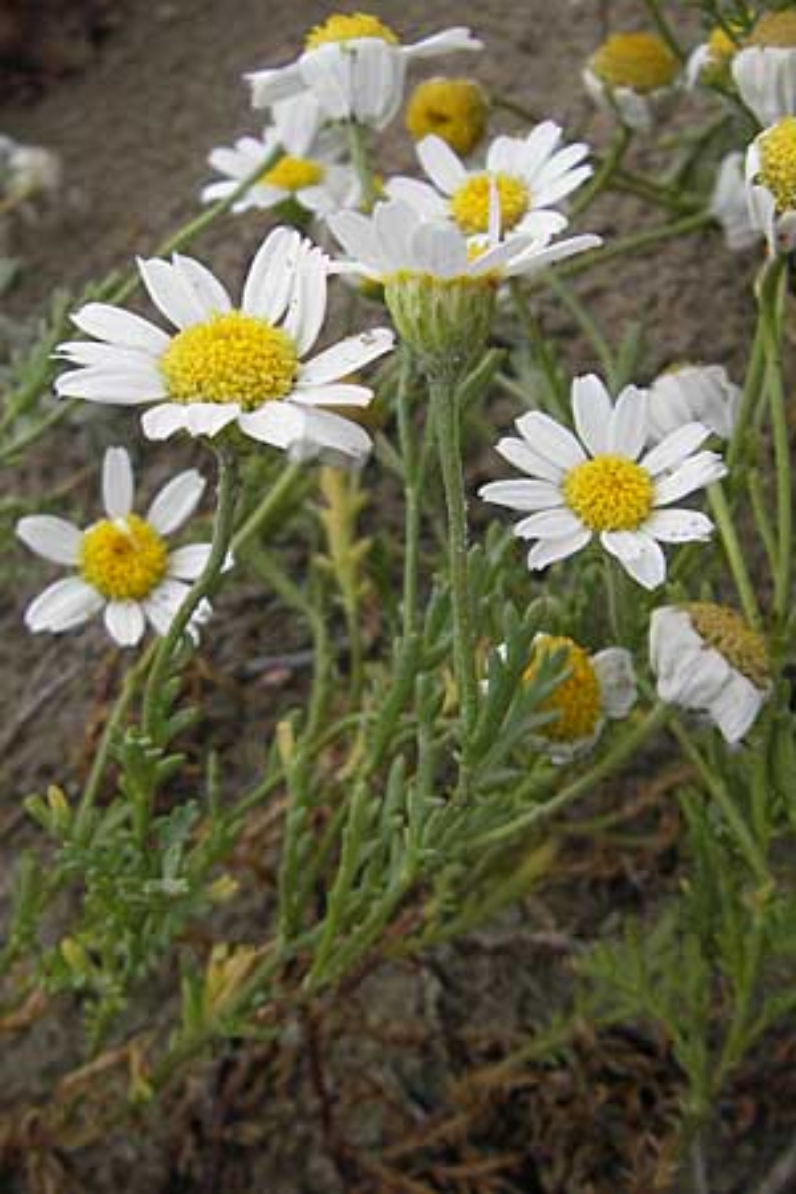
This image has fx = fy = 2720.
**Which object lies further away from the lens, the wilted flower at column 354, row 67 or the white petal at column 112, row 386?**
The wilted flower

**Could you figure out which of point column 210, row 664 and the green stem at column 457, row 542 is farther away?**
Point column 210, row 664

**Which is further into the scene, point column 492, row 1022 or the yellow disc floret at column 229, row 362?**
Point column 492, row 1022

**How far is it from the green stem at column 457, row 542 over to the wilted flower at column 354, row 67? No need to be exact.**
About 82 mm

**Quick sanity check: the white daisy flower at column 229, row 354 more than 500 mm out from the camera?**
No

